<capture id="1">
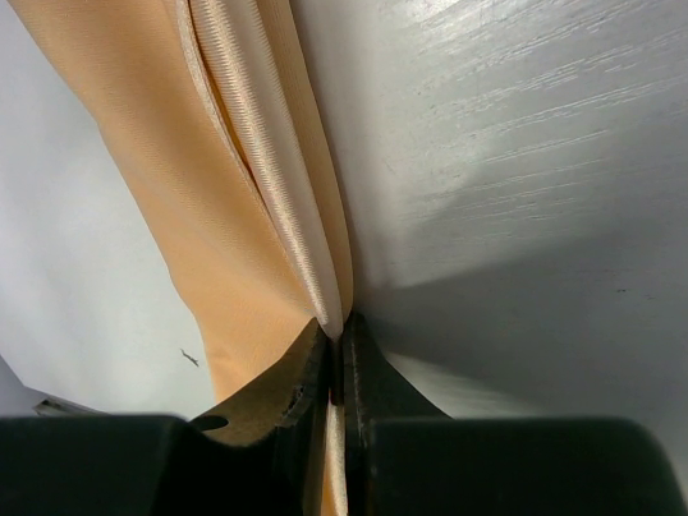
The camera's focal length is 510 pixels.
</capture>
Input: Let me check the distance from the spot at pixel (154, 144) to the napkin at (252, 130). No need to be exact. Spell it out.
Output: five centimetres
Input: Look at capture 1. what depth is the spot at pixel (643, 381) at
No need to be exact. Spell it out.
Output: ten centimetres
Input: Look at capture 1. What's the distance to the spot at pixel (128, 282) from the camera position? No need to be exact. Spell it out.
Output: twenty-five centimetres
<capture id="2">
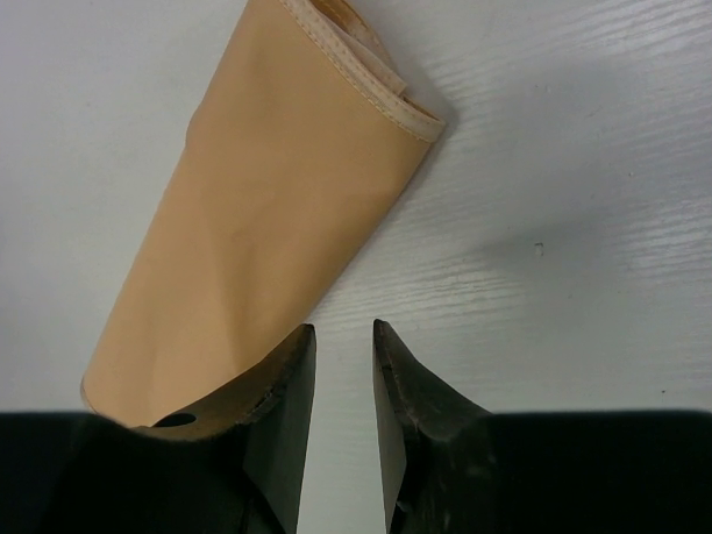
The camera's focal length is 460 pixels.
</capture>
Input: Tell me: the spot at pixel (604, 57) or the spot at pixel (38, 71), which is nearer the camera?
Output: the spot at pixel (604, 57)
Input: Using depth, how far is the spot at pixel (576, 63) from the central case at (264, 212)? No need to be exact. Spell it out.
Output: twelve centimetres
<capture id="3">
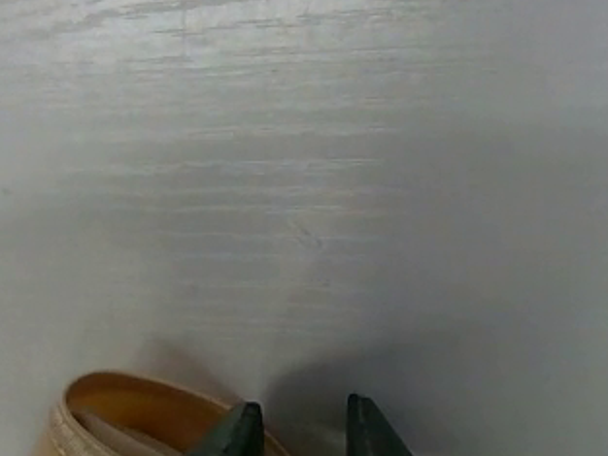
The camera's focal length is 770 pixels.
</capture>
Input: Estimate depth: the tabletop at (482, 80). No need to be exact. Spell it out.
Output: twelve centimetres
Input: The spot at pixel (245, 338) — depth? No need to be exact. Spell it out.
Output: fifteen centimetres
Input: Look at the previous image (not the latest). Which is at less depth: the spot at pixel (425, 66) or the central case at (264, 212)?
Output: the spot at pixel (425, 66)
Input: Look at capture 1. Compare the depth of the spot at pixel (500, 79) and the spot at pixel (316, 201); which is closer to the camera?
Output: the spot at pixel (500, 79)
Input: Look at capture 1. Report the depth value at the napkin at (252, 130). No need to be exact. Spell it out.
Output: eleven centimetres
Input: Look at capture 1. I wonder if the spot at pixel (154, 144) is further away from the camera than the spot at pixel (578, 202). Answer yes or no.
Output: yes
